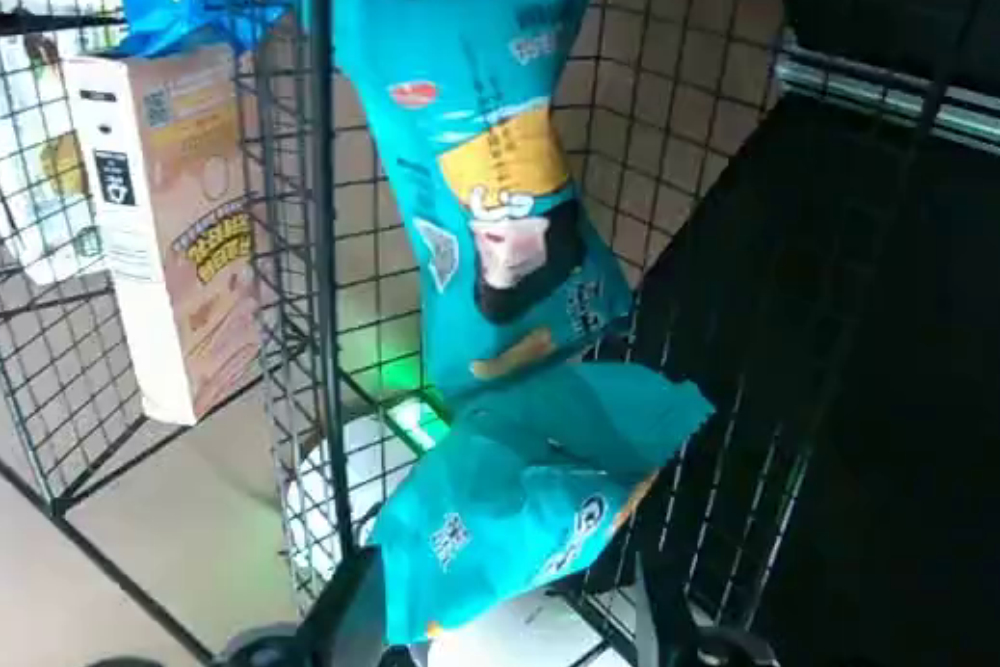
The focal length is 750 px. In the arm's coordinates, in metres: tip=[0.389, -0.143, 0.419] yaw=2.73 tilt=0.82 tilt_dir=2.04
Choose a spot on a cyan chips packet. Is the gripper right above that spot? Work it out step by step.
Cyan chips packet: pixel (525, 488)
Spot straight below the gripper: (180, 218)
Error right in the image ≈ 0.012 m
Error up in the image ≈ 0.011 m, ignoring height (the point only appears below the landing spot because of the viewpoint)
Image right, in the arm's axes = (cos(yaw), sin(yaw)) = (cos(2.73), sin(2.73)) = (-0.916, 0.400)
Image up, in the arm's axes = (-sin(yaw), cos(yaw)) = (-0.400, -0.916)
Move = error right × image right + error up × image up = 0.012 × (-0.916, 0.400) + 0.011 × (-0.400, -0.916) = (-0.015, -0.005) m
Target = tip + move = (0.389, -0.143) + (-0.015, -0.005) = (0.374, -0.148) m
Length of the move = √((-0.015)² + (-0.005)²) = 0.016 m
Lined up (within 0.02 m)? 0.016 < 0.02, so yes
